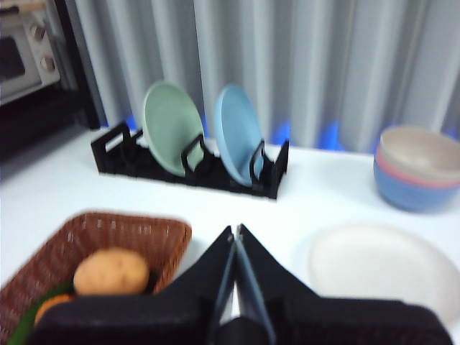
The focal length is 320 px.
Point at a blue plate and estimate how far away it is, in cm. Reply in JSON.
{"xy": [238, 134], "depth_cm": 66.0}
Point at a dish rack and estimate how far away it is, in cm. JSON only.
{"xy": [131, 159], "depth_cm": 73.0}
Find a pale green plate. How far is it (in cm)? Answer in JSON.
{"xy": [171, 122], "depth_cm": 68.9}
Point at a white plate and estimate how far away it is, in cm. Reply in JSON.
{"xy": [358, 260], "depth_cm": 49.1}
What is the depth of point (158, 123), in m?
0.646
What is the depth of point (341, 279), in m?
0.464
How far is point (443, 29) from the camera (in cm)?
60.4
